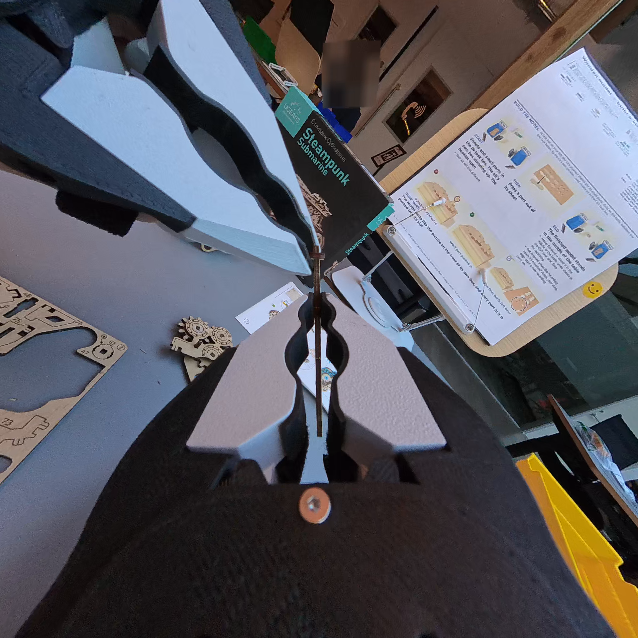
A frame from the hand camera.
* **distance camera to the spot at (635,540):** 1631 millimetres
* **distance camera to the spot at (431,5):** 3394 millimetres
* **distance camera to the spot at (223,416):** 71 millimetres
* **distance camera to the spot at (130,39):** 91 millimetres
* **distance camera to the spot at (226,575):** 42 millimetres
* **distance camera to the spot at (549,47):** 1854 millimetres
